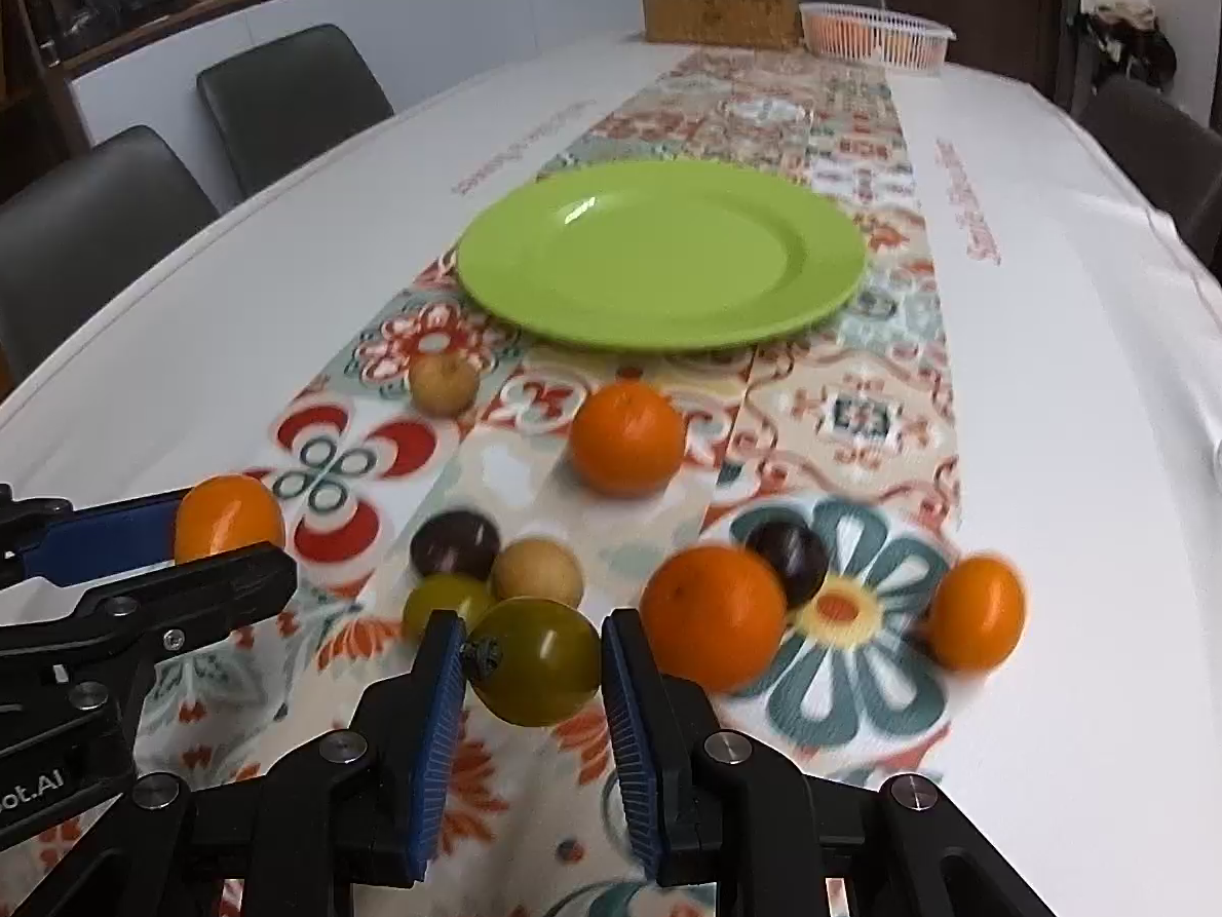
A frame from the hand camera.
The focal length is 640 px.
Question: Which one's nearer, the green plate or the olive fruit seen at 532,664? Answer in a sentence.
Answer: It's the olive fruit.

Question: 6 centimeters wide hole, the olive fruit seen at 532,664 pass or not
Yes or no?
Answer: Yes.

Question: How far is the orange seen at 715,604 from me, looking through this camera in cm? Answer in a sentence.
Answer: The orange seen at 715,604 sits about 14.7 centimeters away.

